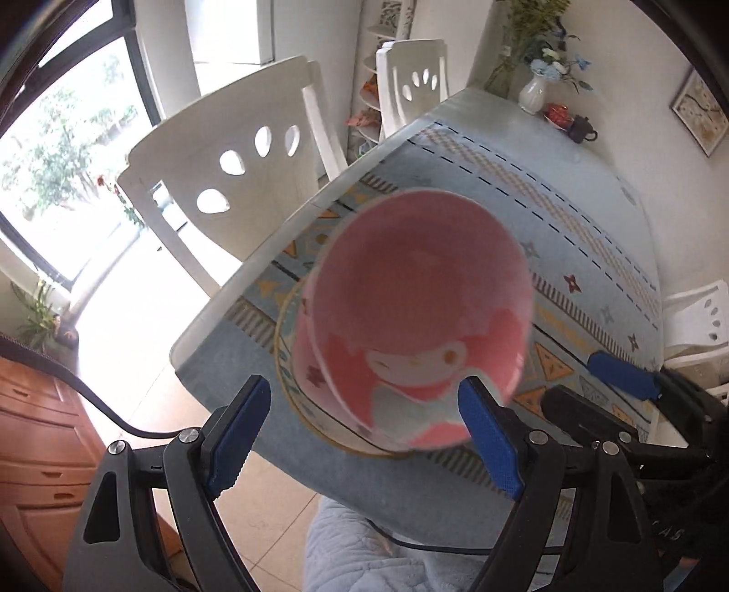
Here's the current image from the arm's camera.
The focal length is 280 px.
- How far off is the spot at (466, 329) from whoever took this picture in cm?
- 19.0 centimeters
- Camera-to-spot at (393, 183) range in cm?
- 39.6 centimeters
- Give me the range from the camera to the spot at (247, 155). I need it in cm.
- 34.2 centimeters
- Range to the spot at (388, 171) in cm?
- 40.8 centimeters
- The spot at (539, 344) — depth in cm?
- 30.7 centimeters
- Depth estimate for the spot at (499, 438), please. I need it in cm.
- 7.7 centimeters
- Using depth, how far is the spot at (166, 362) from the spot at (499, 438) in cm?
- 121.6 centimeters
